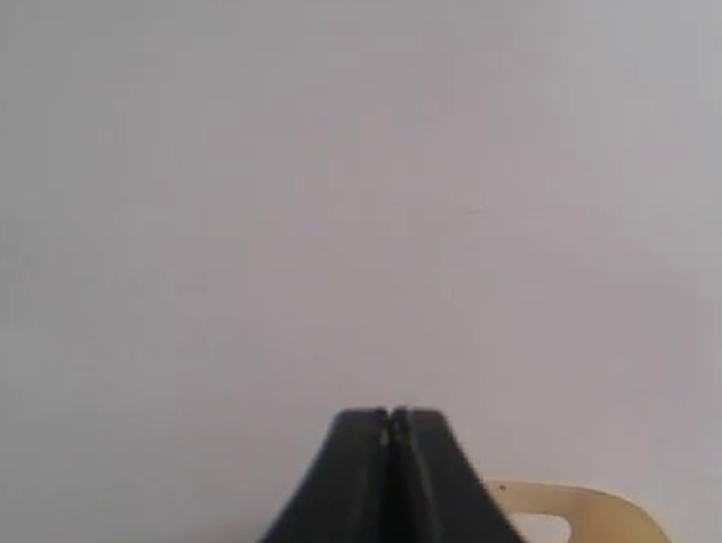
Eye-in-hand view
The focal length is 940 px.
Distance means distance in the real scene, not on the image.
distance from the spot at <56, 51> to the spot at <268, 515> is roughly 38.5 centimeters
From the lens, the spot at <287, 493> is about 75.7 centimeters away.
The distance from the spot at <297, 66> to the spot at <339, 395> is 25.3 centimeters.
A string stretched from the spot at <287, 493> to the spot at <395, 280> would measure 19.2 centimeters.
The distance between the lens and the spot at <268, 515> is 76.1 centimeters.
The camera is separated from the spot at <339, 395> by 73.7 centimeters.
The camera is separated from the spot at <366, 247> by 70.5 centimeters.
